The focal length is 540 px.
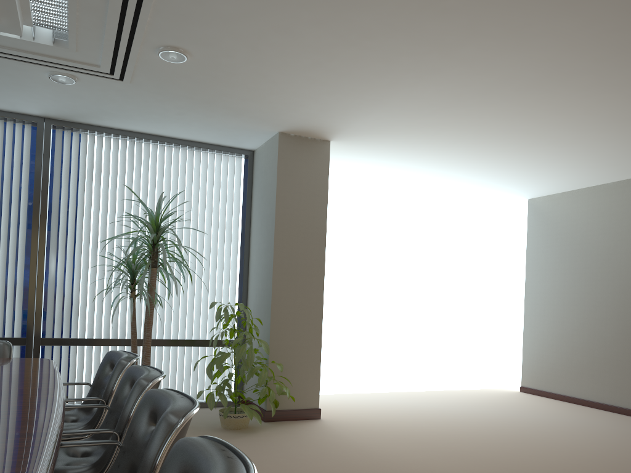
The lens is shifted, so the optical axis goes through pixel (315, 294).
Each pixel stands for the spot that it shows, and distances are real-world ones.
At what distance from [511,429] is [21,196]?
5676 millimetres

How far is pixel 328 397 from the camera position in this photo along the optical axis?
728 centimetres

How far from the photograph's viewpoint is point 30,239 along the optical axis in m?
5.65

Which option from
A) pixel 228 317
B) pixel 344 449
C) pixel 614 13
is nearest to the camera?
pixel 614 13

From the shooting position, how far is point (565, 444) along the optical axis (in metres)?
5.23

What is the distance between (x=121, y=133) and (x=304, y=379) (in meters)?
3.30

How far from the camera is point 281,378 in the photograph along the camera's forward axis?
5.73 metres

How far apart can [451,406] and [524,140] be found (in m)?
3.37

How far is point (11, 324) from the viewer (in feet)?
18.1

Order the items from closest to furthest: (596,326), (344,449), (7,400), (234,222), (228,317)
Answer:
(7,400), (344,449), (228,317), (234,222), (596,326)

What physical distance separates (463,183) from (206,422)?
4838 mm

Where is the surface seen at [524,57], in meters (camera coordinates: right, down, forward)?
(1.46, -1.66, 3.80)

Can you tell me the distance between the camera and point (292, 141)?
18.9ft

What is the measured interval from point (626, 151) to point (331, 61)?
3.76 metres

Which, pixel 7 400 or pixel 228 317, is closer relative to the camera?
pixel 7 400

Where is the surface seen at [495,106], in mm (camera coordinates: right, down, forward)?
(1568, -1637, 4727)

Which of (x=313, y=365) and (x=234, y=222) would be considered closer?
(x=313, y=365)

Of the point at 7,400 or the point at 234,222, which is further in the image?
the point at 234,222

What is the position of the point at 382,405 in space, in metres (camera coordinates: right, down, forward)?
(0.85, 1.41, 6.87)

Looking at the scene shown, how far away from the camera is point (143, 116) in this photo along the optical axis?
5406 mm

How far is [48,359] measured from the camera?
4.08 m

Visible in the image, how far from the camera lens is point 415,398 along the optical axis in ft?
24.5

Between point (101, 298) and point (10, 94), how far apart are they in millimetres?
2136
